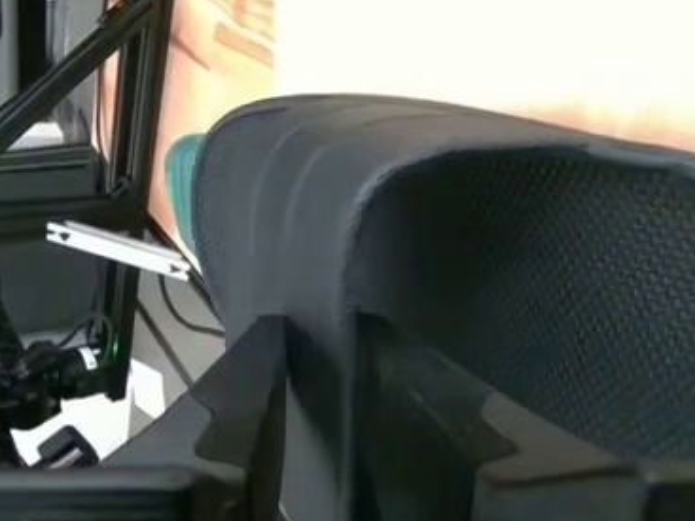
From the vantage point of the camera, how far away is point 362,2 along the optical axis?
17.2 centimetres

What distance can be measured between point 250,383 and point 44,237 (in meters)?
0.602

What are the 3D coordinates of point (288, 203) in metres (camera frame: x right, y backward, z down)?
(-0.011, -0.114, -0.011)

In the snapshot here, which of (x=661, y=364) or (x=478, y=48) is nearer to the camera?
(x=661, y=364)

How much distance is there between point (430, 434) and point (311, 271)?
38mm

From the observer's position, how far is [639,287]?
125 mm

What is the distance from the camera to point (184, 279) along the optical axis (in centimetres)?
60.6

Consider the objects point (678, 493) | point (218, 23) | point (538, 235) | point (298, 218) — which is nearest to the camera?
point (678, 493)

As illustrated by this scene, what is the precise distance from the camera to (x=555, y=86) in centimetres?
13.7

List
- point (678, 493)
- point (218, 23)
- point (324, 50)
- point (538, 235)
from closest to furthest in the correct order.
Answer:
point (678, 493), point (538, 235), point (324, 50), point (218, 23)

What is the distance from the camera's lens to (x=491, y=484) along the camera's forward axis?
5.9cm

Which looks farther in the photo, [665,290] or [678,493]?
[665,290]

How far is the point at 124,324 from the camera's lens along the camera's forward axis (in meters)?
0.744

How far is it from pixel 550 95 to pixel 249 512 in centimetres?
11.4

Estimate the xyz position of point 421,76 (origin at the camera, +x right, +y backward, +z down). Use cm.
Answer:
(1.9, -16.2, -4.8)

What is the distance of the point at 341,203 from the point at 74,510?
66mm

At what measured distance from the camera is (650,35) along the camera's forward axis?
12.2cm

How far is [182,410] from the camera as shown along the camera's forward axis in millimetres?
68

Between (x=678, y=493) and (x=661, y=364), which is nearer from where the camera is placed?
(x=678, y=493)

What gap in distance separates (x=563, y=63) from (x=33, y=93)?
1.756 feet

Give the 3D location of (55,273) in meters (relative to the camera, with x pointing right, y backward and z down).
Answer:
(-1.330, -2.660, 0.063)

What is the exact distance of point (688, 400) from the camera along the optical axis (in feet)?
0.413
